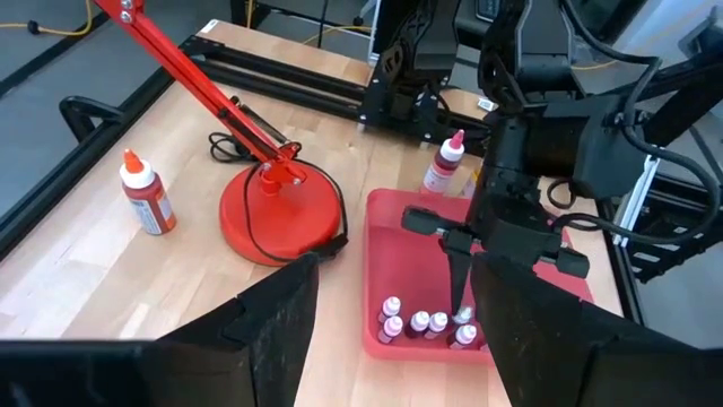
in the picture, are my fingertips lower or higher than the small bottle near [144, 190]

Lower.

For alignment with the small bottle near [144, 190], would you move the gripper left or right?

Left.

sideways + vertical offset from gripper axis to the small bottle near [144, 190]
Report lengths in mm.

Left 232 millimetres and down 53 millimetres.

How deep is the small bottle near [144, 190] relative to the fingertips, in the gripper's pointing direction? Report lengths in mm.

249 millimetres.

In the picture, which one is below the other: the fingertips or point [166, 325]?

Point [166, 325].

